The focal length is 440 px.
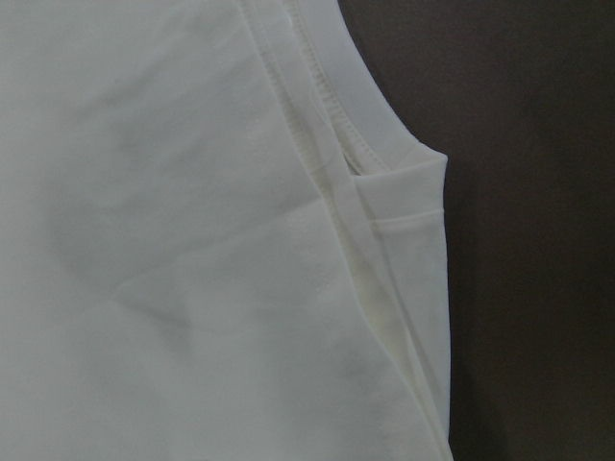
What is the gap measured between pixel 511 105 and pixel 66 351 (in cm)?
23.3

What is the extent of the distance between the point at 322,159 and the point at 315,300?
62 mm

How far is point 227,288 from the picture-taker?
0.20 m

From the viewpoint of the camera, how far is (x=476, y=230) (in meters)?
0.19

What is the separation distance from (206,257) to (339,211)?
0.07 metres

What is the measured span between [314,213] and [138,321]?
9.8cm

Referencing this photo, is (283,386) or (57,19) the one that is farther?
(57,19)

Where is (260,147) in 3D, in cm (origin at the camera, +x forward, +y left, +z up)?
(20.2, 2.2, 3.7)

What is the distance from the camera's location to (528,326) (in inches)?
7.14

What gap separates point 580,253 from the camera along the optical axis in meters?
0.18

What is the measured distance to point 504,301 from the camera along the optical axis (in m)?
0.18

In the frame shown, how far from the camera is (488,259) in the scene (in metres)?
0.18

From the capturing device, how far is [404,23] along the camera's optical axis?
195 mm

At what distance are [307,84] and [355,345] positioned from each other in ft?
0.38

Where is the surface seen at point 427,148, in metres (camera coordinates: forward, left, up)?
(0.189, -0.050, 0.034)

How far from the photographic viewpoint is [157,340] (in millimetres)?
208

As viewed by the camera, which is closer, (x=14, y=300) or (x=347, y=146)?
(x=347, y=146)

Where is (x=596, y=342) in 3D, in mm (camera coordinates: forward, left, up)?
(177, -115, -45)

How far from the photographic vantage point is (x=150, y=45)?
0.21m

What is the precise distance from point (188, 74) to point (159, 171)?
48mm

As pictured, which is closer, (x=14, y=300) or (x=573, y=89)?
(x=573, y=89)
